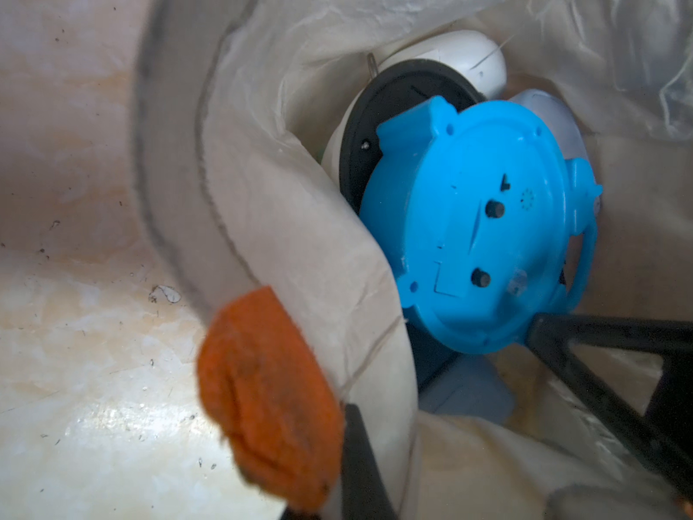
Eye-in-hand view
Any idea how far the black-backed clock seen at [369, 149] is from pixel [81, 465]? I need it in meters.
About 0.266 m.

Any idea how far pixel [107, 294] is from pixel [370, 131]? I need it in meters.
About 0.206 m.

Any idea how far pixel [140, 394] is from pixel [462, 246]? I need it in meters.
About 0.232 m.

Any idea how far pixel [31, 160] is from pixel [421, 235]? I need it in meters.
About 0.258 m.

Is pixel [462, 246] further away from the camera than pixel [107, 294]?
No.

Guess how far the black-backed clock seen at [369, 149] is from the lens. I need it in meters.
About 0.146 m.

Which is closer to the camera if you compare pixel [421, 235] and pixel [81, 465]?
Pixel [421, 235].

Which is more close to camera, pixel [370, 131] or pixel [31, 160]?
Pixel [370, 131].

